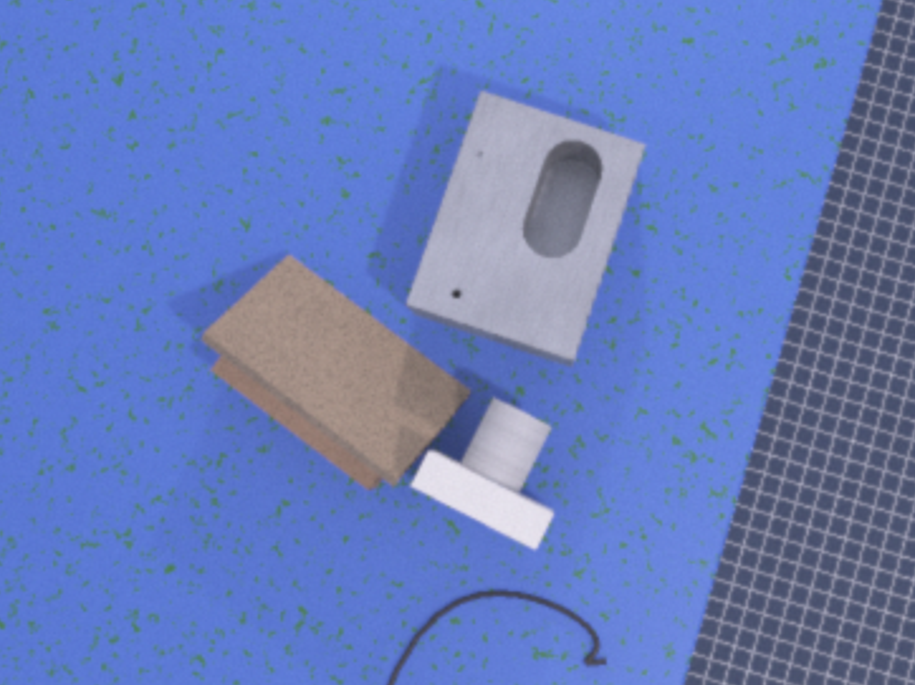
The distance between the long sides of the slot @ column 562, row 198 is 38 mm.
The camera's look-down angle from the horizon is 84 deg.
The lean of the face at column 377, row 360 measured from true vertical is 54 deg.
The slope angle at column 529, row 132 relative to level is 0 deg.
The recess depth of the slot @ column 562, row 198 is 59 mm.
